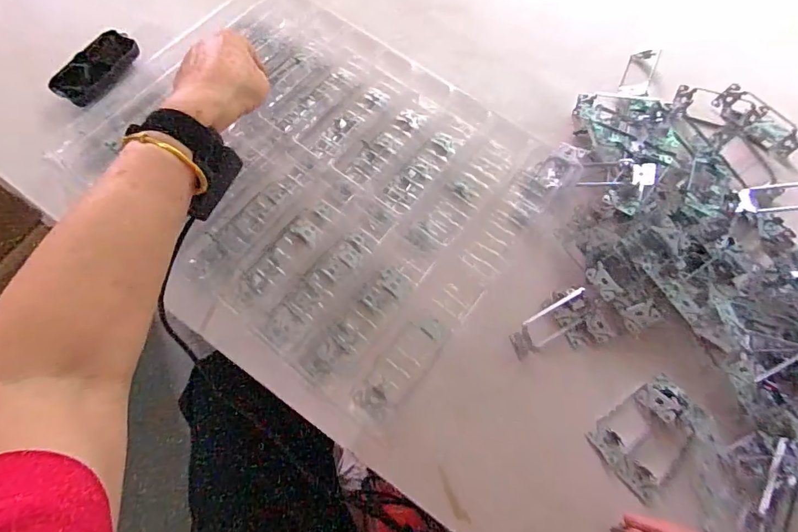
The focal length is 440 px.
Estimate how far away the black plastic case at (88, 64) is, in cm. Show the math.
Endpoints: (62, 98), (127, 35)
Actual span ≈ 11.6 cm
Apparent span = √((127 − 62)² + (98 − 35)²) = 91 px
Distance from the camera = focal length × actual span ÷ apparent span = 440 × 11.6 ÷ 91 = 56.1 cm
